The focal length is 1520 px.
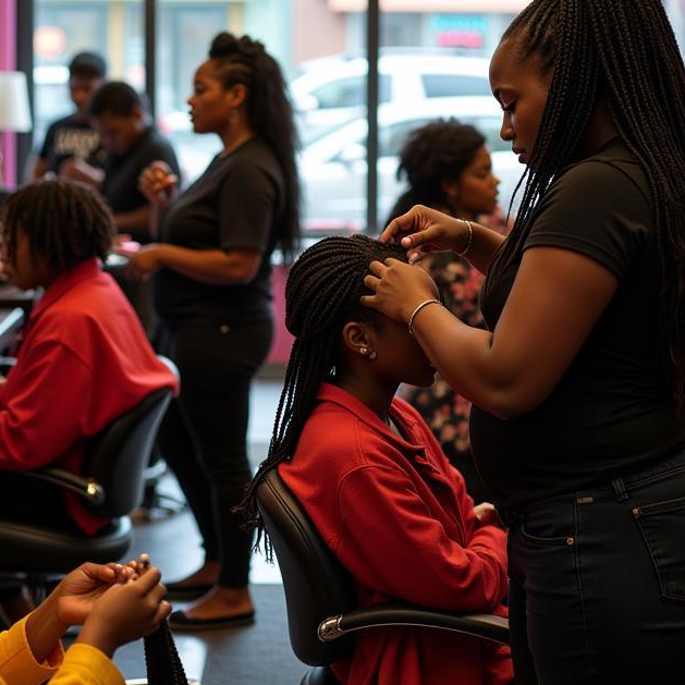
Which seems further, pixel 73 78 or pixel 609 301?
pixel 73 78

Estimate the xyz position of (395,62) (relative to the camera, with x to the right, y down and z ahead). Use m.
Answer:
(0.26, -1.38, 7.47)

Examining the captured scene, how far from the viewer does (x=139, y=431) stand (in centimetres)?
320

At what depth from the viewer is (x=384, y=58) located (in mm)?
7452

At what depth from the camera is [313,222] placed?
299 inches

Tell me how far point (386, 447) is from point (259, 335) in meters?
1.83

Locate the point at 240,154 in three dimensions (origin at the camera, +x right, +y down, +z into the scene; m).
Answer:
(-0.27, -0.49, 3.93)

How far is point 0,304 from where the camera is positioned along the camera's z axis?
4722 mm

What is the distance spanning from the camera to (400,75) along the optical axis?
7481mm

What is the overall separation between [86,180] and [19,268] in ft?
8.75

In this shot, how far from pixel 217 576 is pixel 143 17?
393 centimetres

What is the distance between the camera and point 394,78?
748 cm

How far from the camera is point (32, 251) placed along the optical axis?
10.8 feet

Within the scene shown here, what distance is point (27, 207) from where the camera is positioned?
10.8ft

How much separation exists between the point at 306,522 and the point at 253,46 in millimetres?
2107

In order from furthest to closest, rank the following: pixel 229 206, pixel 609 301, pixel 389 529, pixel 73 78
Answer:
pixel 73 78 > pixel 229 206 > pixel 389 529 > pixel 609 301

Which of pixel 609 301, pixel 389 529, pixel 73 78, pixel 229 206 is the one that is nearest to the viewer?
pixel 609 301

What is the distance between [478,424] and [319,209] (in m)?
5.70

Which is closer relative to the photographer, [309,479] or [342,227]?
[309,479]

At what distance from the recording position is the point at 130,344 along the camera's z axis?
3.27 m

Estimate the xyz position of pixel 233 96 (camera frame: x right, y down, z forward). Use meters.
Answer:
(-0.28, -0.64, 3.95)

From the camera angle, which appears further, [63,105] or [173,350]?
[63,105]

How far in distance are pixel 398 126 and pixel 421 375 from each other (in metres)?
5.34
